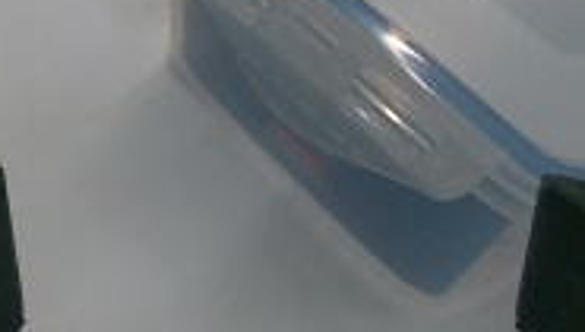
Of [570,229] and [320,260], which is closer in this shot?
[570,229]

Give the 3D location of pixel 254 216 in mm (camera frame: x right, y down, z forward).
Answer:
(-10, 13, 178)

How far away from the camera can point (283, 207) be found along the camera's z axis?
0.596ft

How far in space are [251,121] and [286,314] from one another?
0.181 ft

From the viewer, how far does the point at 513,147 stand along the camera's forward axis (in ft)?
0.381

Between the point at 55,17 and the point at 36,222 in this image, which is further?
the point at 55,17

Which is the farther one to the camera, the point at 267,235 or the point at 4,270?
the point at 267,235

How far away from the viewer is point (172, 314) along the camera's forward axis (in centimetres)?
15.8

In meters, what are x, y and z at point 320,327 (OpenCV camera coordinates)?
(0.007, 0.039, 0.164)

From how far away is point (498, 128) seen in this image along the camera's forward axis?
124mm

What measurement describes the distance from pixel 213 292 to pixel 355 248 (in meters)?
0.040

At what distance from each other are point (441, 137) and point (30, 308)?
9.8 centimetres

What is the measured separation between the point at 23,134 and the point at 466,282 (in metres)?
0.122

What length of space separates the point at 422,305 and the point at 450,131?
6.2cm

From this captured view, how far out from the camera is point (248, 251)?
0.563 ft

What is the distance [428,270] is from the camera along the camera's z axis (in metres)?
0.172

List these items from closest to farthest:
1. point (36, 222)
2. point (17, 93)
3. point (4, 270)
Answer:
point (4, 270), point (36, 222), point (17, 93)

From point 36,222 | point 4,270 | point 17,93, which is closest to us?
point 4,270

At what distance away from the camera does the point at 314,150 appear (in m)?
0.178

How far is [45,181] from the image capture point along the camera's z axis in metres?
0.171

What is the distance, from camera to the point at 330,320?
0.166 metres

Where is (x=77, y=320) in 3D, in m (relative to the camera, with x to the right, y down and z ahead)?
(-0.050, 0.036, 0.152)
